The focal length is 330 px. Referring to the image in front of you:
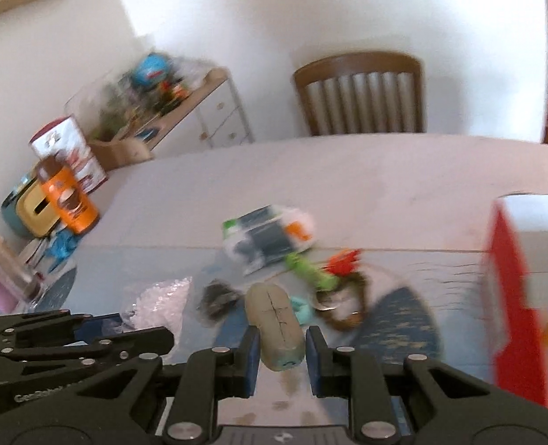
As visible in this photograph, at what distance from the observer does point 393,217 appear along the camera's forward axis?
42.6 cm

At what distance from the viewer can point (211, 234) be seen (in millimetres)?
515

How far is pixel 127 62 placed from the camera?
118.3cm

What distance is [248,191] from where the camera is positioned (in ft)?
1.89

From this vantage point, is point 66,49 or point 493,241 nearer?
point 493,241

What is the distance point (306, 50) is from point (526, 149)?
3.012 feet

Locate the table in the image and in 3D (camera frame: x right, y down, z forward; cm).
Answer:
(373, 172), at (16.0, -8.2, 51.3)

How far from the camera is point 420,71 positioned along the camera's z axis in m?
0.93

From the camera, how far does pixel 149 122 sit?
105.3cm

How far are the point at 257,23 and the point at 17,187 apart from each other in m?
0.99

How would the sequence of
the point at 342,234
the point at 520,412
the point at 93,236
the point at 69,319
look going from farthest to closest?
the point at 93,236 > the point at 342,234 > the point at 69,319 > the point at 520,412

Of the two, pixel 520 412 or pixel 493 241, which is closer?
pixel 520 412

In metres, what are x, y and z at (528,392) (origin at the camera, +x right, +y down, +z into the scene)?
(0.174, 0.111, 0.151)

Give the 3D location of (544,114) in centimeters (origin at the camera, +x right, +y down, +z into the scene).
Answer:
(108.2, -47.6, 94.9)

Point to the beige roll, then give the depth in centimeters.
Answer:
(274, 317), 14.7 centimeters

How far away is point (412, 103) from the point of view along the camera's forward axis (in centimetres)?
103.8

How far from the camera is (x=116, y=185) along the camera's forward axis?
81.2 cm

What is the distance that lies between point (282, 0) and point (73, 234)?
1033 mm

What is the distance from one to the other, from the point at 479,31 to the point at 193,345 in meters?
1.28
